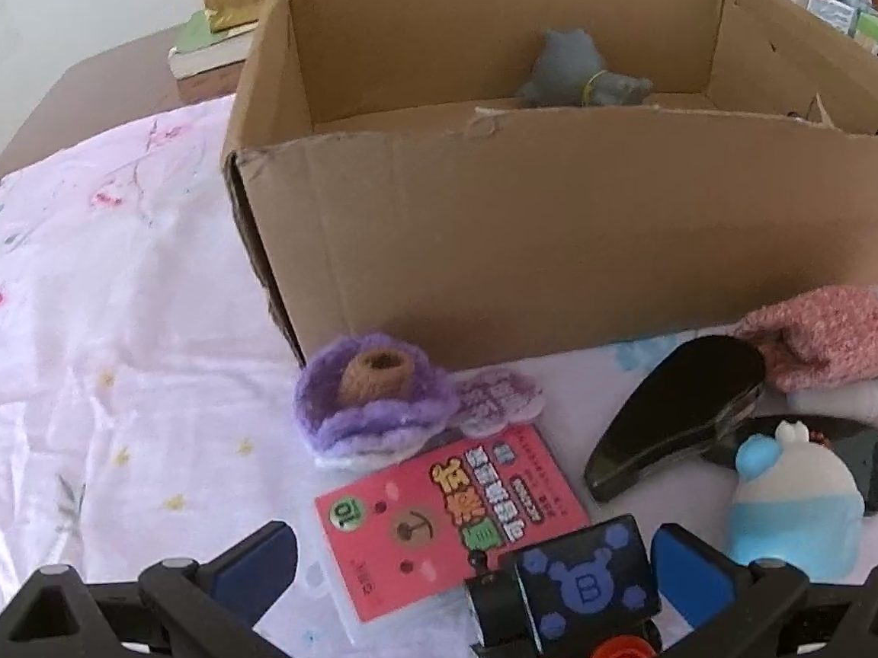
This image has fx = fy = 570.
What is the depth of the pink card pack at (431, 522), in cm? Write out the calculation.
Physical span: about 7.6 cm
Edge pixels: (335, 562), (559, 470)
Span in pixels = sqrt((559 - 335)^2 + (562 - 470)^2) = 242 px
Depth = focal length * physical span / span in pixels = 570 * 7.6 / 242 = 17.9 cm
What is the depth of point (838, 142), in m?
0.142
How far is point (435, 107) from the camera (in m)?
0.323
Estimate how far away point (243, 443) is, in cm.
19.6
